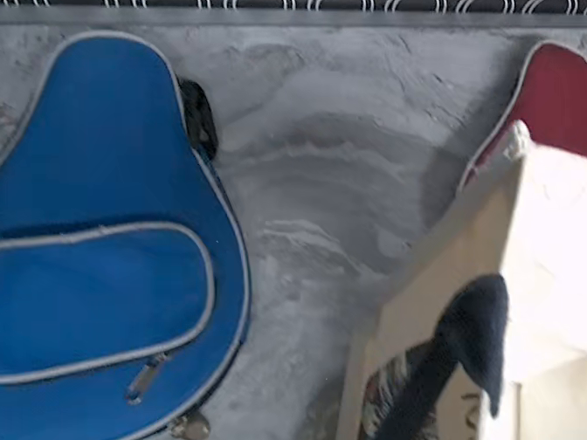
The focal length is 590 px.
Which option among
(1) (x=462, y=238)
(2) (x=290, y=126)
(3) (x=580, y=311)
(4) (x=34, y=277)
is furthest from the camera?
(2) (x=290, y=126)

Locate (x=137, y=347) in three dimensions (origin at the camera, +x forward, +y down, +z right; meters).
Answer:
(0.385, 0.071, -0.089)

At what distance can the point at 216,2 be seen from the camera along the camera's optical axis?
58.8 cm

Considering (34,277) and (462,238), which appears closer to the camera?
(462,238)

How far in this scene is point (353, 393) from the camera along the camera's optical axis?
1.301 feet

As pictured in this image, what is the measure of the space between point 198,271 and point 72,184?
10.8 centimetres

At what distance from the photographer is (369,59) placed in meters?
0.550

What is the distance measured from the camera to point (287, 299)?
1.475 feet

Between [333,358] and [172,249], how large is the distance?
13.3cm

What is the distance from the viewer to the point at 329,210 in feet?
1.577

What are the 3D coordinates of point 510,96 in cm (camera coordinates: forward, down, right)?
(54.2, -11.5, 21.4)

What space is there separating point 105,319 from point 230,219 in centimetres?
10.5

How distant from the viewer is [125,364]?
1.269ft

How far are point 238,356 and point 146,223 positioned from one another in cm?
10.7

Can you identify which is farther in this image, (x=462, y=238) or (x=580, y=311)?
(x=580, y=311)

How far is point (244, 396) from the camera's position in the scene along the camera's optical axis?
41.9 centimetres

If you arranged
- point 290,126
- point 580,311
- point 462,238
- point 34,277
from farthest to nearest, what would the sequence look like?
point 290,126 → point 34,277 → point 580,311 → point 462,238

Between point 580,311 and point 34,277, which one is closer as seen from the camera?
point 580,311

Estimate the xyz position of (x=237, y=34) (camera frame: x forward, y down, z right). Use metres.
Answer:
(0.552, -0.161, -0.047)

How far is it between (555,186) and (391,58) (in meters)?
0.355

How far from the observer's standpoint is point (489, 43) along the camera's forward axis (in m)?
0.570

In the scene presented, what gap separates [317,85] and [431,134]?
11.1 cm

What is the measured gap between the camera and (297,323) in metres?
0.442
